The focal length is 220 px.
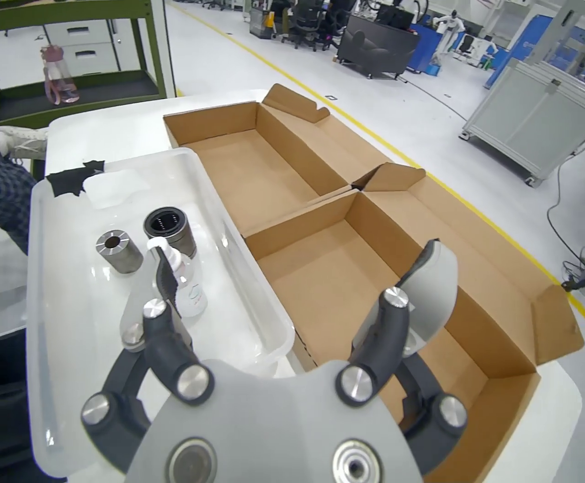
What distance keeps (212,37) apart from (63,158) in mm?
4162

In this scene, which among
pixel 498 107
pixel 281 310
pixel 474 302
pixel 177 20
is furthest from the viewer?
pixel 177 20

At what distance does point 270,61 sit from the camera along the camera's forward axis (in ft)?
9.721

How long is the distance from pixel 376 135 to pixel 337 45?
3.187m

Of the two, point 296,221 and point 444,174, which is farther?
point 444,174

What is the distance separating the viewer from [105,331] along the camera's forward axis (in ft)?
0.825

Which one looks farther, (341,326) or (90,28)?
(90,28)

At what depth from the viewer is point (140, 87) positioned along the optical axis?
3.252 ft

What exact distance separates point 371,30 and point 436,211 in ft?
12.768

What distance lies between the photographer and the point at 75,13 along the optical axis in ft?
1.849

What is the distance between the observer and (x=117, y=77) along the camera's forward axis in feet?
3.239

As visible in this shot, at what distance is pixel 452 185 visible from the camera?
1751 millimetres

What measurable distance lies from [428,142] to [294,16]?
3232 mm

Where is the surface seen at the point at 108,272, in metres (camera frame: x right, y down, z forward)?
(-0.242, 0.055, 0.293)

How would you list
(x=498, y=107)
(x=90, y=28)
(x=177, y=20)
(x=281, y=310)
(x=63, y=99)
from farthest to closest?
(x=177, y=20), (x=498, y=107), (x=90, y=28), (x=63, y=99), (x=281, y=310)

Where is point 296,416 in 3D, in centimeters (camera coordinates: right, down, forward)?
(0.3, 4.5, 5.1)

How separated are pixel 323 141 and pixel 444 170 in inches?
77.34

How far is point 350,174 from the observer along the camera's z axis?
40.2 cm

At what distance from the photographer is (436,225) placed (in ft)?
1.335

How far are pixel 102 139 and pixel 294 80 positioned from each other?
108.30 inches

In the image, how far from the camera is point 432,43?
364.0cm

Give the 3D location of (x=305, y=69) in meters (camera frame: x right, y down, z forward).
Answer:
(0.302, -2.286, 2.982)
